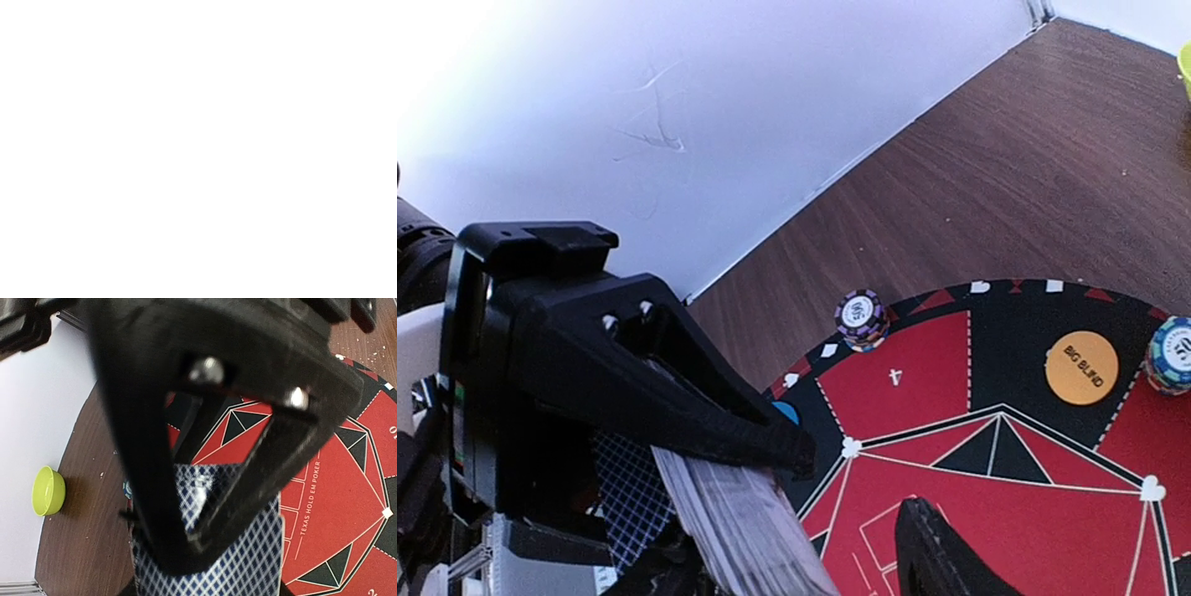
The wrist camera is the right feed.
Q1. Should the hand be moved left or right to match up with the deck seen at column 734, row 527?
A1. That's left.

